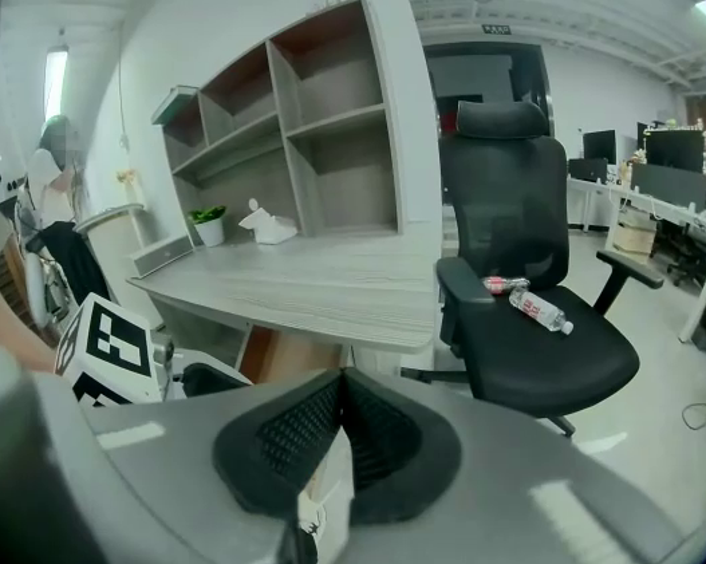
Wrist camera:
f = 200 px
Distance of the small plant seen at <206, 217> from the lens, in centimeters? 61.0 centimeters
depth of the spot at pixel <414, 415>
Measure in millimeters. 65 millimeters
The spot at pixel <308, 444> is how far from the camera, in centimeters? 7.8 centimeters
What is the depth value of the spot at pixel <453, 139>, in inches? 22.7 inches
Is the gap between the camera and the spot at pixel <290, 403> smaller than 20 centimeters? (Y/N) Y
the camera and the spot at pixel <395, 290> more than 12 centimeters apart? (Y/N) Y
